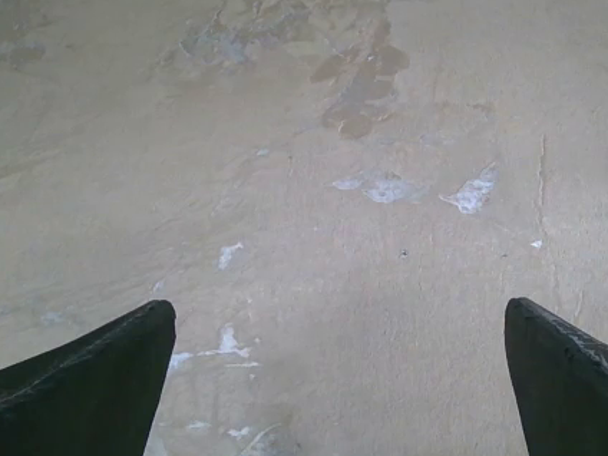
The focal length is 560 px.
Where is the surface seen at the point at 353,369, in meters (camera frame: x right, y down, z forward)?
(0.019, 0.054, 0.213)

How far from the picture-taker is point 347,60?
27.6 cm

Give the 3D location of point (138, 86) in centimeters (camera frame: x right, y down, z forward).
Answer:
(-8.2, -7.1, 28.9)

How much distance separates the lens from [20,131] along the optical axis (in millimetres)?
288

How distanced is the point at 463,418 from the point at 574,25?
20.0cm

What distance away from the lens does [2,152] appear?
0.284m

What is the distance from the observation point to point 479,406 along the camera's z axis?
0.200 m

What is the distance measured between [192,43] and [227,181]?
88mm

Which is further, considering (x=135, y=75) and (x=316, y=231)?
(x=135, y=75)

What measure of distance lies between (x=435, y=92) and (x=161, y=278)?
15.0 centimetres

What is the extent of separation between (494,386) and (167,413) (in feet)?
0.404

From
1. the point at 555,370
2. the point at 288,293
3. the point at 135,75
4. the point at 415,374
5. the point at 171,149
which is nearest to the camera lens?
the point at 555,370

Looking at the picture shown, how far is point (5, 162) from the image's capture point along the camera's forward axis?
281 mm

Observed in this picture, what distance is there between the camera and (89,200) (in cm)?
26.5

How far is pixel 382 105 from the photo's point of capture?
262 millimetres

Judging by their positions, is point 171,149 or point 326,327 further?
point 171,149

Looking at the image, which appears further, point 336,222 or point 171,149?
point 171,149

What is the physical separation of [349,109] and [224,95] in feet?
0.206

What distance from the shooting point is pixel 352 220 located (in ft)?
0.786

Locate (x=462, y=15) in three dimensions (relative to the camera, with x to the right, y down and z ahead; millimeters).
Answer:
(82, -110, 279)

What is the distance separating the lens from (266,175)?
0.255 m

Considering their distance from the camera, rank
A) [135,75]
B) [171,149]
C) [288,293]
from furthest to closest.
[135,75]
[171,149]
[288,293]

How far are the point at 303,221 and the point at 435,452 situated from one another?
0.348 feet
